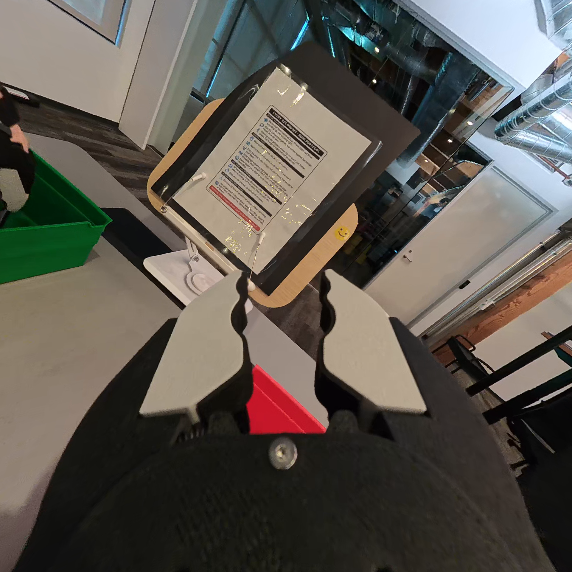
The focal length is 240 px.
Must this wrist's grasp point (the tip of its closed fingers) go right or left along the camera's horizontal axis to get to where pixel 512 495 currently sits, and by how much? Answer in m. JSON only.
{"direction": "right", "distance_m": 0.046}

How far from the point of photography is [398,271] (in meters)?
3.784

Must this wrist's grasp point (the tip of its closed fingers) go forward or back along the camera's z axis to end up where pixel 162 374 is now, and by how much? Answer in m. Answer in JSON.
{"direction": "back", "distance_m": 0.074}

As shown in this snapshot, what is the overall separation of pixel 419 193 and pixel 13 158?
4.160m

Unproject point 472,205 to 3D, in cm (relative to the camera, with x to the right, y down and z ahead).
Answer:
(252.0, -109.2, 324.1)

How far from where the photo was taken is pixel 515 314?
2281mm

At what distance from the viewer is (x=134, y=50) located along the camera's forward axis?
2508 mm

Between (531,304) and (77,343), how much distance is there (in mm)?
3188

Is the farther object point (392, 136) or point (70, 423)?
point (392, 136)

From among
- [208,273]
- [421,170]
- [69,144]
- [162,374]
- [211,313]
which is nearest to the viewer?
[162,374]

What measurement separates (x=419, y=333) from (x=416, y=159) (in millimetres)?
3012

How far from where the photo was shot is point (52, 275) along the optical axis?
359 millimetres

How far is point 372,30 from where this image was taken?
3178 millimetres

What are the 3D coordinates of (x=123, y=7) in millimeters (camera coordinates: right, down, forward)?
(-1537, -2631, 2266)

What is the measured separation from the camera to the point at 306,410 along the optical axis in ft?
1.086

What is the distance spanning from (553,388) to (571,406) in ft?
1.516

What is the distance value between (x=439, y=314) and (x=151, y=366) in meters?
4.424

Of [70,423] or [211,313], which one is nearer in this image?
[211,313]

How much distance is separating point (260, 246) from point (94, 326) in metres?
0.271

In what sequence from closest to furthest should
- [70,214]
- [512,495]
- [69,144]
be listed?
[512,495]
[70,214]
[69,144]

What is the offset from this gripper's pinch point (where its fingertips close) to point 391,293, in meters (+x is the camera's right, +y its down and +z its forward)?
(1.718, 0.136, 3.778)

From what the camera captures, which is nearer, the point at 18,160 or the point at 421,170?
the point at 18,160

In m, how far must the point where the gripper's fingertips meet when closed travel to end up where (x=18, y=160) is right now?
0.350

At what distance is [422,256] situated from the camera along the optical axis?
142.46 inches

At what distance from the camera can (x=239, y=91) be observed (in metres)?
0.410

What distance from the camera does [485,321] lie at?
2.367 meters

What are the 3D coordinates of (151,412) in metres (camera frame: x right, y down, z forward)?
(-0.035, 0.033, 0.062)
